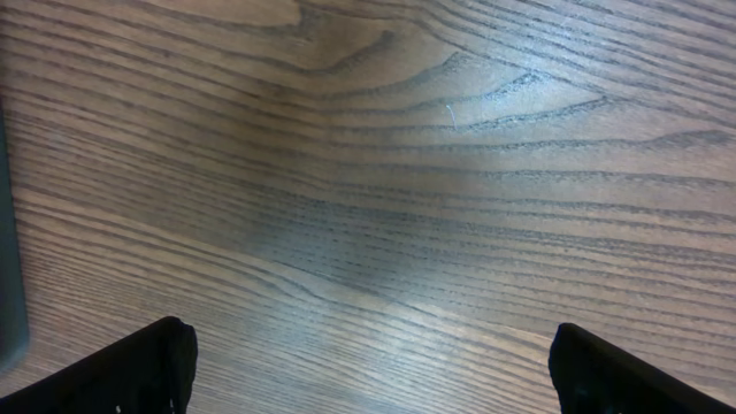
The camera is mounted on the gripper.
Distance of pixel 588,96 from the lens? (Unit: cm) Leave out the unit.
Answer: 15.5
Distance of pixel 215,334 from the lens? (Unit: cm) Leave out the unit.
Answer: 21.6
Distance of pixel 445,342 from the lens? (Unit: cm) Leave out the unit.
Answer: 20.2
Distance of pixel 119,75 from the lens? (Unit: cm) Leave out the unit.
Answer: 17.1
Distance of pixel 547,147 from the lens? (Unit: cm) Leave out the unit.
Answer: 16.4
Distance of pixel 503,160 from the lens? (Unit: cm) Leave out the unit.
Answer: 16.8
